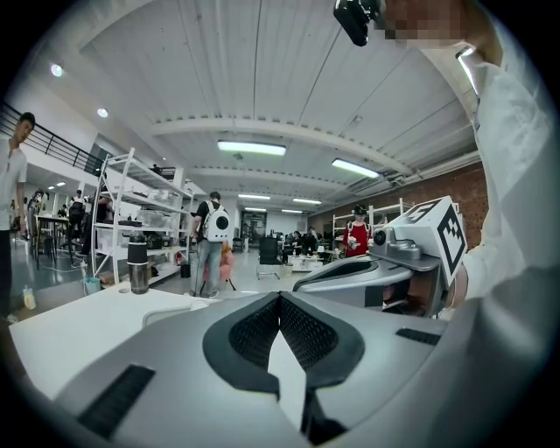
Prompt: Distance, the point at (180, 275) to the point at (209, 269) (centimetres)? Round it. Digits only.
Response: 146

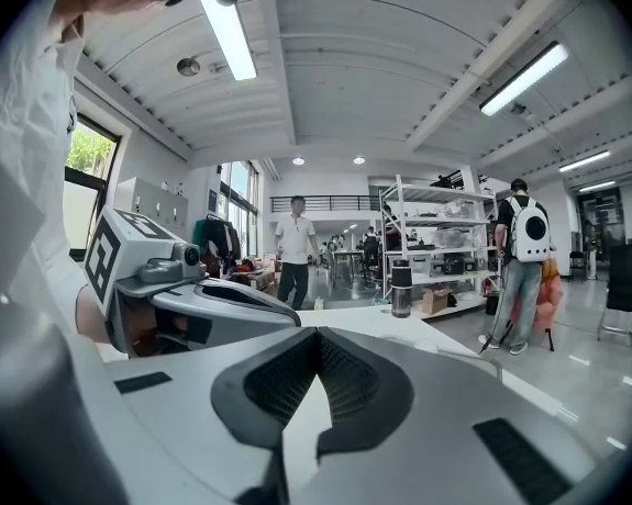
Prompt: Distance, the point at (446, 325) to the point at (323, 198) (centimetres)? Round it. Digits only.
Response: 483

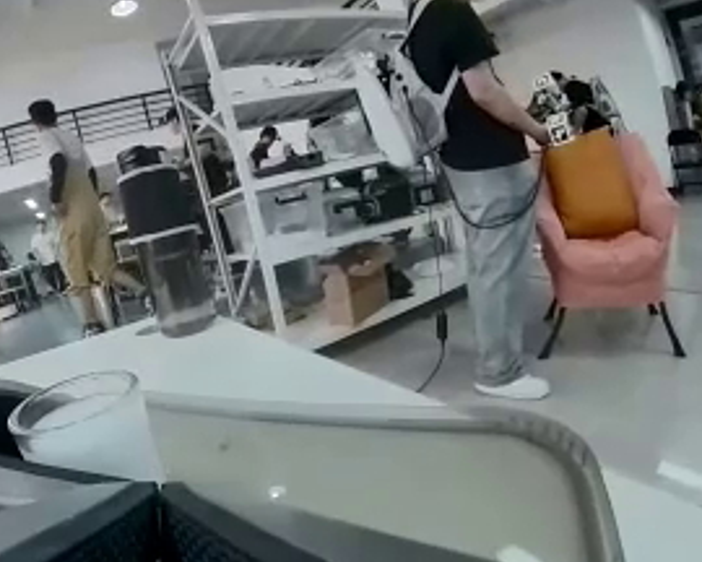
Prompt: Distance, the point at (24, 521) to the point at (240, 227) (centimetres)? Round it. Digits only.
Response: 227

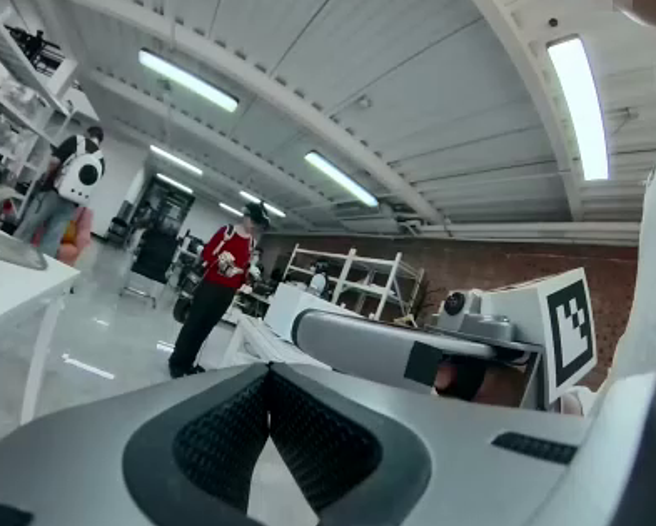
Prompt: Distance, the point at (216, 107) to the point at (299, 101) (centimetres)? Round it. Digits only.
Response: 146

